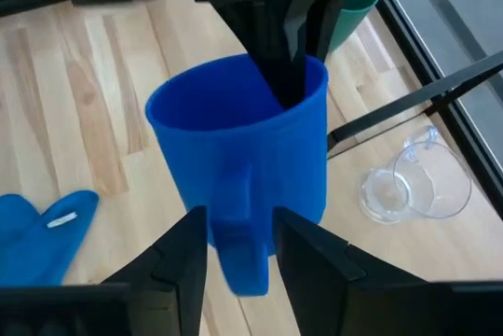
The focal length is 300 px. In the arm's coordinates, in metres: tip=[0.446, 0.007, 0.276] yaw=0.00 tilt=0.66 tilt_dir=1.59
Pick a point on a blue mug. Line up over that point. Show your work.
Blue mug: at (243, 147)
Where the gripper would land: (247, 218)
Gap right in the image: about -0.001 m
Gap up in the image: about 0.025 m
Image right, in the arm's axes = (cos(yaw), sin(yaw)) = (cos(0.00), sin(0.00)) = (1.000, 0.000)
Image up, in the arm's axes = (-sin(yaw), cos(yaw)) = (0.000, 1.000)
Move = gap right * image right + gap up * image up = -0.001 * (1.000, 0.000) + 0.025 * (0.000, 1.000) = (-0.001, 0.025) m
New position = tip + move = (0.446, 0.007) + (-0.001, 0.025) = (0.445, 0.032) m
Distance to move = sqrt((-0.001)^2 + 0.025^2) = 0.025 m
Lined up before moving (within 0.02 m)? 0.025 >= 0.02, so no
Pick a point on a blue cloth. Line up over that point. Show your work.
Blue cloth: at (13, 253)
Where the gripper would land: (247, 218)
Gap right in the image: about -0.255 m
Gap up in the image: about -0.006 m
Image right, in the arm's axes = (cos(yaw), sin(yaw)) = (cos(0.00), sin(0.00)) = (1.000, 0.000)
Image up, in the arm's axes = (-sin(yaw), cos(yaw)) = (0.000, 1.000)
Move = gap right * image right + gap up * image up = -0.255 * (1.000, 0.000) + (-0.006) * (0.000, 1.000) = (-0.255, -0.006) m
New position = tip + move = (0.446, 0.007) + (-0.255, -0.006) = (0.191, 0.001) m
Distance to move = sqrt((-0.255)^2 + (-0.006)^2) = 0.255 m
Lined up before moving (within 0.02 m)? 0.255 >= 0.02, so no
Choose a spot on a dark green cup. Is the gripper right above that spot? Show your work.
Dark green cup: at (345, 26)
Where the gripper would land: (247, 218)
Gap right in the image: about 0.148 m
Gap up in the image: about 0.272 m
Image right, in the arm's axes = (cos(yaw), sin(yaw)) = (cos(0.00), sin(0.00)) = (1.000, 0.000)
Image up, in the arm's axes = (-sin(yaw), cos(yaw)) = (0.000, 1.000)
Move = gap right * image right + gap up * image up = 0.148 * (1.000, 0.000) + 0.272 * (0.000, 1.000) = (0.148, 0.272) m
New position = tip + move = (0.446, 0.007) + (0.148, 0.272) = (0.594, 0.279) m
Distance to move = sqrt(0.148^2 + 0.272^2) = 0.310 m
Lined up (within 0.02 m)? 0.310 >= 0.02, so no
